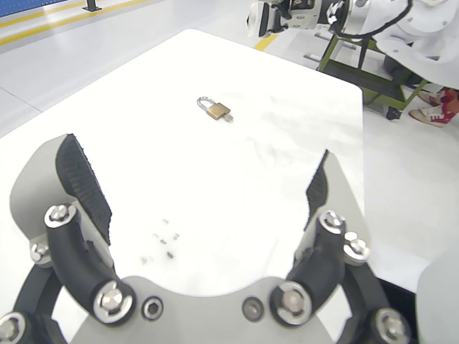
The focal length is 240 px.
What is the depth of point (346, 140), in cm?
51.6
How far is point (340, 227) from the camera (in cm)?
8.4
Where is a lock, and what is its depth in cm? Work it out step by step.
Pixel: (216, 111)
Opposite edges: (197, 101), (232, 118)
Size in the image = sqrt((232 - 197)**2 + (118 - 101)**2) = 39 px
Actual size ~ 8.8 cm
Depth = focal length * actual size / size in the image = 240 * 8.8 / 39 = 54.2 cm
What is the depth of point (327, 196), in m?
0.097
